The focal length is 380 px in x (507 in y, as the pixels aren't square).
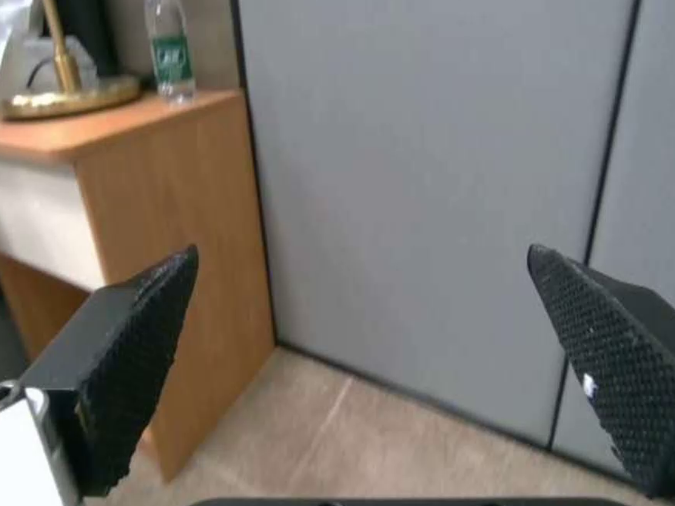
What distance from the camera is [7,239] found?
2.021 ft

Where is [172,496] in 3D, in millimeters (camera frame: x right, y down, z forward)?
(-276, 305, 614)

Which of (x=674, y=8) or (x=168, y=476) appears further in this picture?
(x=168, y=476)

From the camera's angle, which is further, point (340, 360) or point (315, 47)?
point (340, 360)

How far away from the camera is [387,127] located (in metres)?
0.55

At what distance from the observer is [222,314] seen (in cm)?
67.0

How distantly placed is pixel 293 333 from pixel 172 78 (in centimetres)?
42.9

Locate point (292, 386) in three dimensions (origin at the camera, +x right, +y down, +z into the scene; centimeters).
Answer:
(-9.4, 20.7, 77.2)

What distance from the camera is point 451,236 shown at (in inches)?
21.76

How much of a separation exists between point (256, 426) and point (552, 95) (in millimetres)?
617

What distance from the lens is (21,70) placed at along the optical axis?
66.9 cm

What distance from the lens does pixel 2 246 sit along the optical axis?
637 millimetres

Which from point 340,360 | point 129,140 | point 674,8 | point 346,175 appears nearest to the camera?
point 674,8

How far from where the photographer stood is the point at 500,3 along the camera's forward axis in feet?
1.42

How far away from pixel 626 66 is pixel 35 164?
0.71m

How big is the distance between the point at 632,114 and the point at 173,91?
0.62 metres

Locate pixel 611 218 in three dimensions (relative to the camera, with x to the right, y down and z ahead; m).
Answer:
(0.319, -0.030, 0.440)

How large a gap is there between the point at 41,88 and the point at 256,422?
0.61 m

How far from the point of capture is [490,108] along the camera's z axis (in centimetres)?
47.4

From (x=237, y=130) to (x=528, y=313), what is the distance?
0.51 m

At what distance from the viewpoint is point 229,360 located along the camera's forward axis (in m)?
0.71

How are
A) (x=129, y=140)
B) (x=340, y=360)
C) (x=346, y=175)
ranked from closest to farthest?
(x=129, y=140), (x=346, y=175), (x=340, y=360)

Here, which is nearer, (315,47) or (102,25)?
(315,47)
